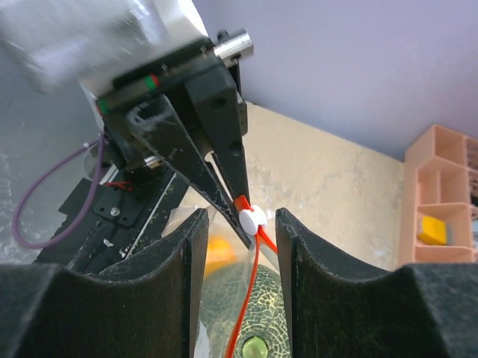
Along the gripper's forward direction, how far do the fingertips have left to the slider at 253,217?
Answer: 0.009 m more.
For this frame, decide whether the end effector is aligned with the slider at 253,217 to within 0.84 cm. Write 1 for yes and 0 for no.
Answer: 0
